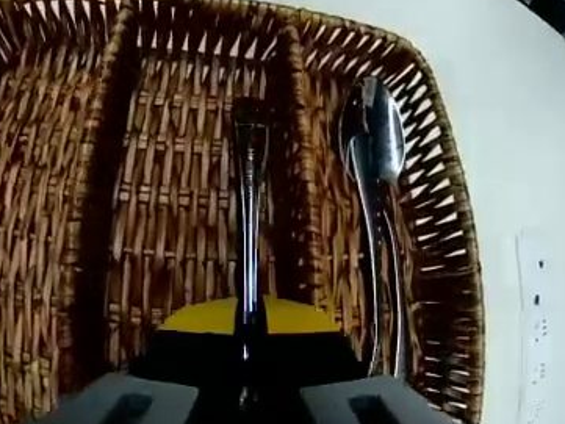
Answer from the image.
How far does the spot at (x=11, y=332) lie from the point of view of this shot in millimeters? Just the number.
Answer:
105
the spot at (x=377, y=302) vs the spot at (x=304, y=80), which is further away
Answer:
spot at (x=377, y=302)
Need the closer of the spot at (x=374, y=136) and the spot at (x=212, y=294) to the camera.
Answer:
spot at (x=212, y=294)
